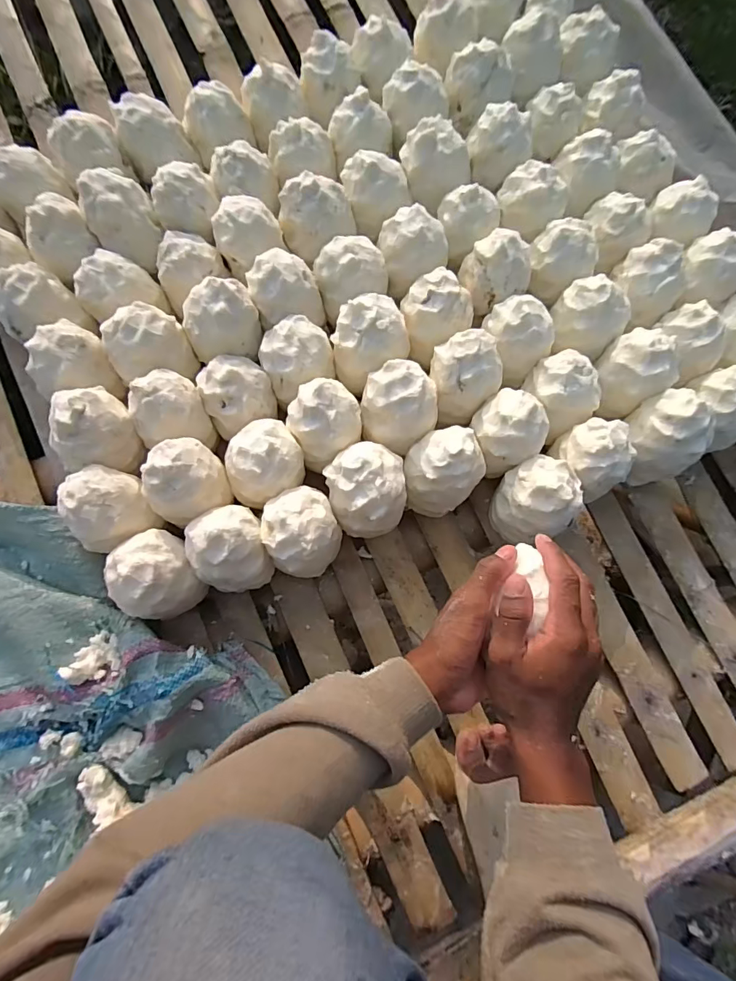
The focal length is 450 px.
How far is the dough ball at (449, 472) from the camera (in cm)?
51.3
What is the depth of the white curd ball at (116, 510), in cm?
45.4
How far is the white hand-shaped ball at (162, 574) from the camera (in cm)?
45.5
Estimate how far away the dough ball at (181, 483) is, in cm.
46.5
